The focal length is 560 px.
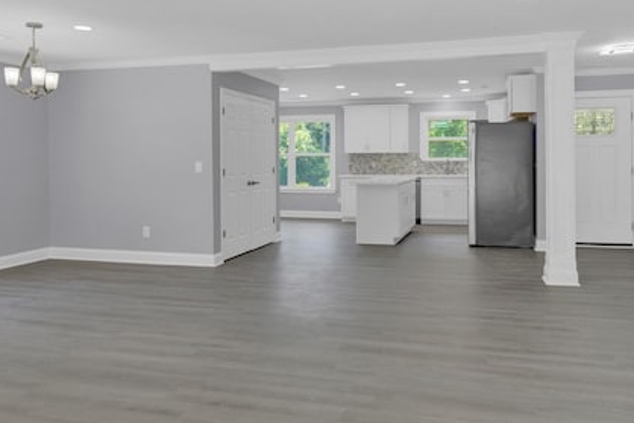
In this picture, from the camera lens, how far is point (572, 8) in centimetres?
422

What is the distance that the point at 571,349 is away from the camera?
3564mm

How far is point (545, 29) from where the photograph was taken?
4.88 m

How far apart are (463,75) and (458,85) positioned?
1141 mm

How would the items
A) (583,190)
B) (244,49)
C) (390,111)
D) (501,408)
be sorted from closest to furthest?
(501,408) → (244,49) → (583,190) → (390,111)

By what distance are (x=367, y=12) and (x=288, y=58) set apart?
172 cm

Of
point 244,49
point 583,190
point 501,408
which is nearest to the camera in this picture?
point 501,408

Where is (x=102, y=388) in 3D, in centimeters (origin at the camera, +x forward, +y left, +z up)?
(304, 114, -93)

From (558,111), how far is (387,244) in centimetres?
342

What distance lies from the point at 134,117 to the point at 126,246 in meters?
1.54

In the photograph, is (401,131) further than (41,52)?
Yes

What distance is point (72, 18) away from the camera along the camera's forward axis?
4.55 metres

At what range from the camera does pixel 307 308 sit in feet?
15.1

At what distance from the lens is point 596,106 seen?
7.26 metres

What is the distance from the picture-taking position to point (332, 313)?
4.46 m

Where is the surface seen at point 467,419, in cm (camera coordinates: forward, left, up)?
(264, -70, -95)

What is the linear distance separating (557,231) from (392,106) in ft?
19.2

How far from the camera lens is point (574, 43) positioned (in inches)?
199

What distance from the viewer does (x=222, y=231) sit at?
6684 mm

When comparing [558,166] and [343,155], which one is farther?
[343,155]

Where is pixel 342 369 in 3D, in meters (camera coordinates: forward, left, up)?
(3.27, -0.15, -0.90)

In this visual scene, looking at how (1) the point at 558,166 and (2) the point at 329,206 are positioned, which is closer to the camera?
(1) the point at 558,166

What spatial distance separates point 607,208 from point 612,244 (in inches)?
19.3
